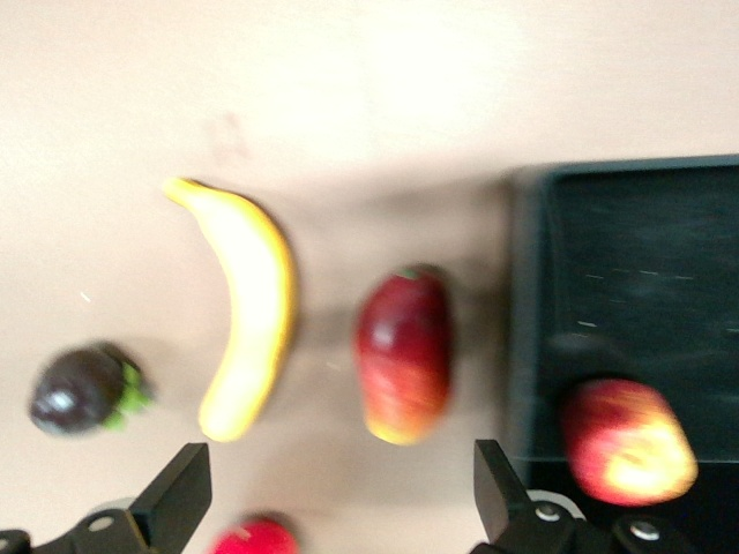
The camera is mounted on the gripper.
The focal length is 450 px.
Question: If the dark purple fruit at x=82, y=394 and the whole banana swapped places, would the dark purple fruit at x=82, y=394 end up farther right in the picture?
Answer: Yes.

Question: As the camera sees it, on which side, left or right, is the dark purple fruit at x=82, y=394 free to be touched without a sideways swipe also catching the red round fruit at x=255, y=537?
Answer: Left.

Question: If you stuck a marker halfway between the dark-red oval fruit at x=403, y=352 and the whole banana, which side of the marker would the whole banana be on, right or left?
Answer: Left.

Question: Ranked by vertical place in the image, with rank 1 nearest the top edge, which of the whole banana or the dark purple fruit at x=82, y=394 has the lower-numbered rank?
Answer: The whole banana.

Question: Answer true or false: the red round fruit at x=255, y=537 is to the right of the dark-red oval fruit at x=403, y=352.
Answer: False.

Question: To slide the box at x=646, y=255 away from the centre of the photo, which side of it should you push on, right or left?
Answer: Left.

